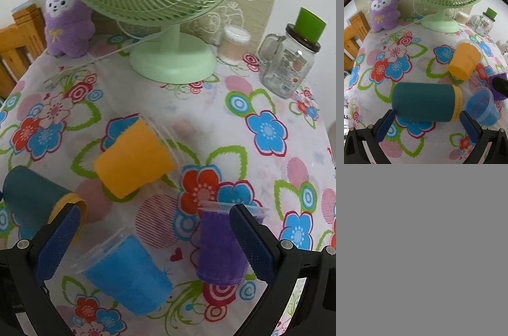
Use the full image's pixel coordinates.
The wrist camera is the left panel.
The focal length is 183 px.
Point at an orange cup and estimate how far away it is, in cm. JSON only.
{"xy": [135, 164], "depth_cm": 17.7}
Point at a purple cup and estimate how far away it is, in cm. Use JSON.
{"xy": [218, 244], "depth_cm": 14.0}
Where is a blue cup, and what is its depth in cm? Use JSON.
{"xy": [126, 271], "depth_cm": 12.6}
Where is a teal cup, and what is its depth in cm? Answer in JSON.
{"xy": [37, 199], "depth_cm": 15.8}
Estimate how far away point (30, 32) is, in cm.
32.8
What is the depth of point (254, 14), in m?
0.266
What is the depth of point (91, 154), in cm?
24.2
